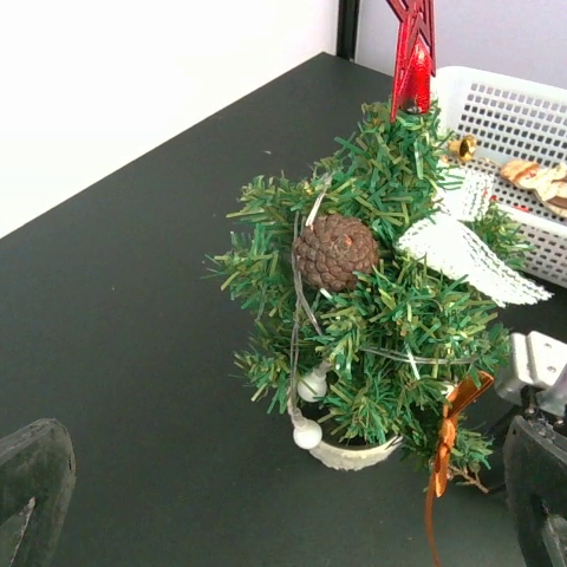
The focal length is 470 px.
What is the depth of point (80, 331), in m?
0.50
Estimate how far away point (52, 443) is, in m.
0.09
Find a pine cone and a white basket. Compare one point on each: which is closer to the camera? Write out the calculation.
Pine cone: pixel (338, 247), depth ≈ 20.8 cm
White basket: pixel (519, 118), depth ≈ 61.4 cm
Compare the depths: 20.8 < 61.4
Closer: pine cone
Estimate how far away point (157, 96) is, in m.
0.67
